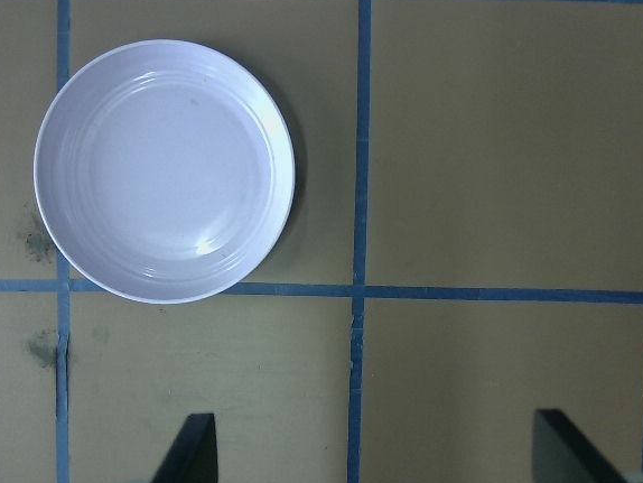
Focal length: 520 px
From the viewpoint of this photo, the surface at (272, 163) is 16 in away.
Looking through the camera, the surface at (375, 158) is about 16 in away.
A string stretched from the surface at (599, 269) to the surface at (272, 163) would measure 11 in.
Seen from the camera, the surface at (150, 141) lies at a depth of 16 in.
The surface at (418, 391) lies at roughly 16 in from the camera.
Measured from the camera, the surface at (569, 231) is 16 in away.
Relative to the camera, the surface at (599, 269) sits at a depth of 16 in.
